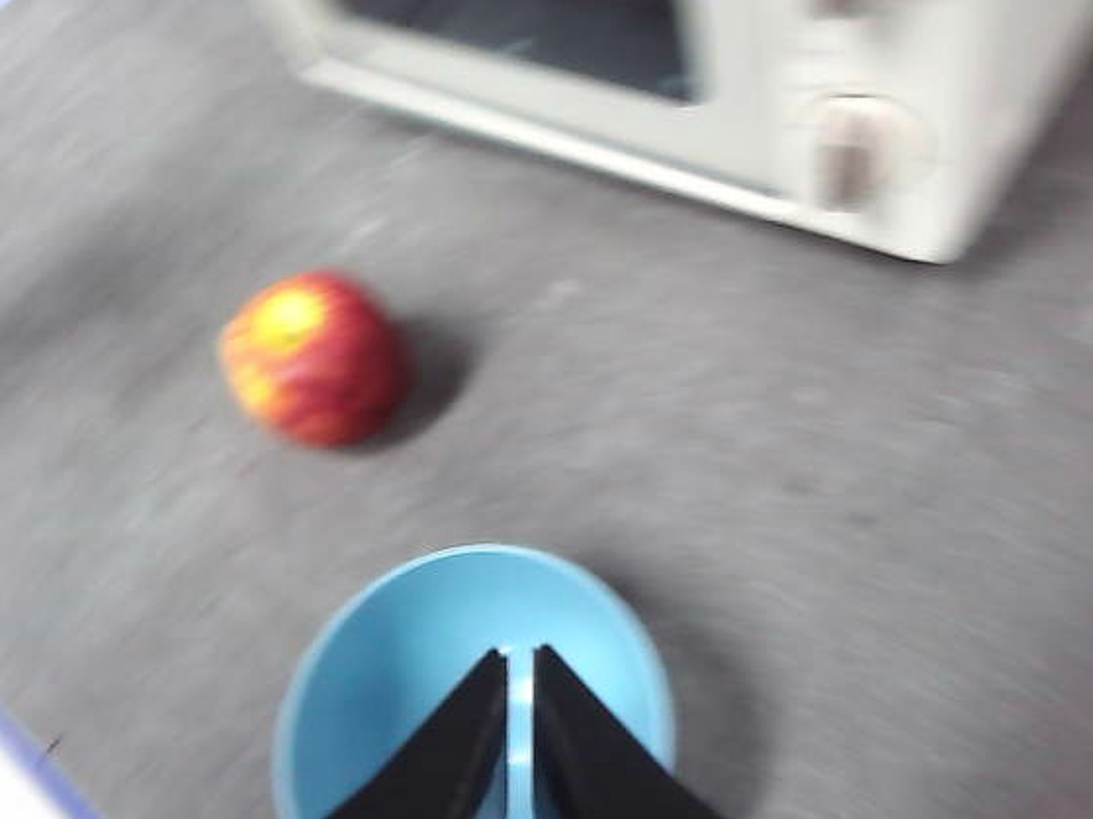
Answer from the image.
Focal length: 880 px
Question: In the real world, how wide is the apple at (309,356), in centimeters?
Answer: Close to 6.9 cm.

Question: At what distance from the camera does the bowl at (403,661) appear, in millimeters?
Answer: Looks like 314 mm.

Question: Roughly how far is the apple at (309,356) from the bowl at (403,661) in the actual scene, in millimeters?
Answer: Just about 127 mm.

